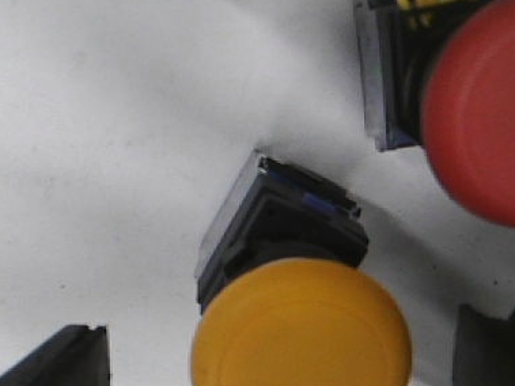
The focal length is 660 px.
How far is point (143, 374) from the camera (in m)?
0.197
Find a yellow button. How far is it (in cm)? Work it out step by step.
Position in the image: (302, 344)
Endpoints: (193, 352), (409, 367)
Size in the image = √((409 - 193)² + (367 - 352)²) = 217 px
Real size ≈ 3.7 cm
Depth = focal length · real size / size in the image = 660 · 3.7 / 217 = 11.3 cm
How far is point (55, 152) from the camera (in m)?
0.174
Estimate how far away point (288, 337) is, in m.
0.110
